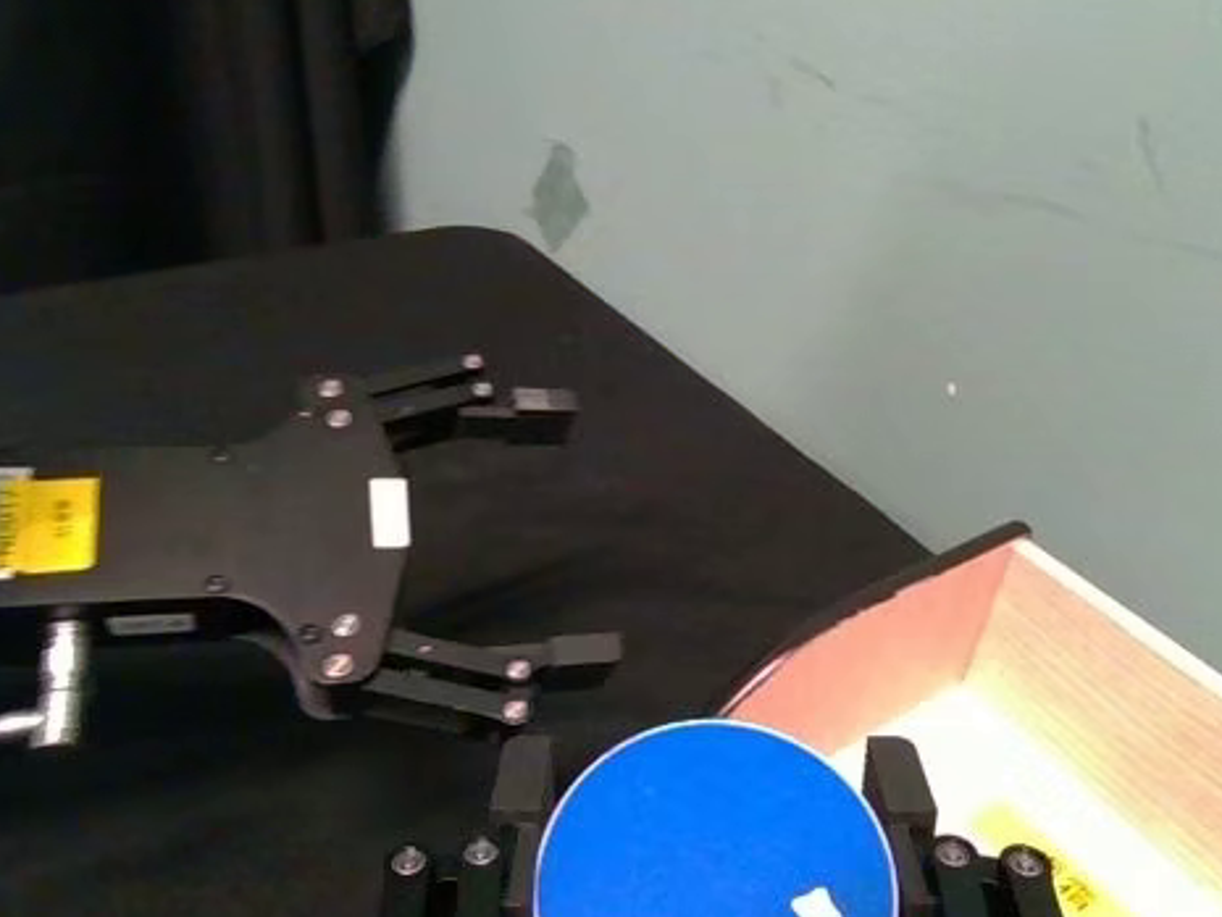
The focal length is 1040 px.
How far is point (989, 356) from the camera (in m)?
0.442
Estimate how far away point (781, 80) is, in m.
0.499
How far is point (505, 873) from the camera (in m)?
0.135
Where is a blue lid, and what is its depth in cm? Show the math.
Location: (763, 902)
Opposite edges: (538, 863), (888, 857)
Size in the image = sqrt((888 - 538)^2 + (863 - 857)^2) = 350 px
Real size: about 4.5 cm
Distance = focal length * real size / size in the image = 1040 * 4.5 / 350 = 13.4 cm
